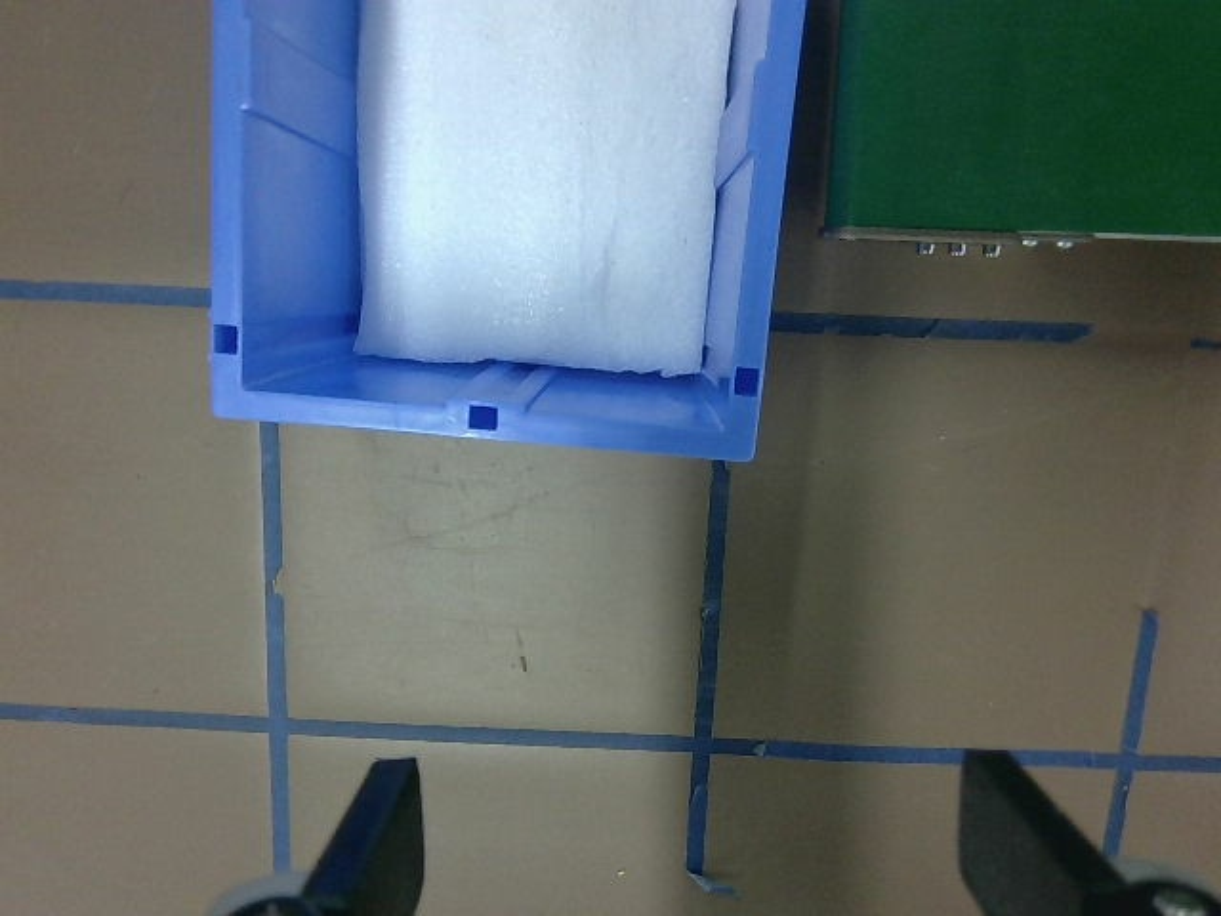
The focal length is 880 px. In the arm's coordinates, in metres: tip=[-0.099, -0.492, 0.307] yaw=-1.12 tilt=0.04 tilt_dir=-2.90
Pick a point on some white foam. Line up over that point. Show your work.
White foam: at (540, 132)
Going straight down, the gripper lands at: (647, 483)
Offset right in the picture ≈ -0.046 m
Offset up in the picture ≈ 0.170 m
Picture right, in the arm's axes = (cos(yaw), sin(yaw)) = (cos(-1.12), sin(-1.12)) = (0.436, -0.900)
Picture up, in the arm's axes = (-sin(yaw), cos(yaw)) = (0.900, 0.436)
Move = offset right × picture right + offset up × picture up = -0.046 × (0.436, -0.900) + 0.170 × (0.900, 0.436) = (0.133, 0.116) m
Goal = tip + move = (-0.099, -0.492) + (0.133, 0.116) = (0.034, -0.376) m
Distance to move = √(0.133² + 0.116²) = 0.176 m
Lined up already (within 0.02 m)? 0.176 ≥ 0.02, so no
